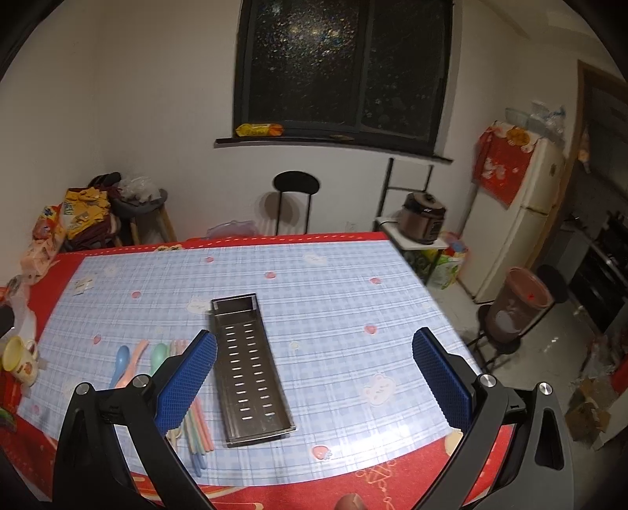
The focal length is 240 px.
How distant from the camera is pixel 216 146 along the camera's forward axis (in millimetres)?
1143

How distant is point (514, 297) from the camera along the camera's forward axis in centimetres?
69.7

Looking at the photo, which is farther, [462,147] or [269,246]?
[462,147]

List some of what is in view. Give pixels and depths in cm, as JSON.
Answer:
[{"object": "table", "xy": [353, 275], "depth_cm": 62.5}, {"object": "perforated steel tray", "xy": [247, 365], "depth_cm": 39.4}]

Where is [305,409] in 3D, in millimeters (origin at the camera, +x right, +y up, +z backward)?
(-11, -241, -338)

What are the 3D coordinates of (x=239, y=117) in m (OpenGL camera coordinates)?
(-0.412, 0.809, -1.144)

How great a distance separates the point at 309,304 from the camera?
53.0cm

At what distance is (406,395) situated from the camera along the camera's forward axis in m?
0.360

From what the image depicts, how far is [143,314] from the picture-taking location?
1.451ft

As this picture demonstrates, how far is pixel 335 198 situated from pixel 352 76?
0.813 meters

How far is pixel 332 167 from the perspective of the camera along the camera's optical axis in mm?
1371

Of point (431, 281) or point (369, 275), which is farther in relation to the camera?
point (431, 281)

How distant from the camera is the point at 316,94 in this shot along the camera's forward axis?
1176 mm

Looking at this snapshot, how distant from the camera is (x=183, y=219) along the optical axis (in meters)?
1.326

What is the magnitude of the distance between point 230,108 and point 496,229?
1884 mm

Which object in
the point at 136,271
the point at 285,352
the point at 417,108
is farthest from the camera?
the point at 417,108

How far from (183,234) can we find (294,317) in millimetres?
1215

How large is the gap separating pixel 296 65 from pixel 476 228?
67.45 inches
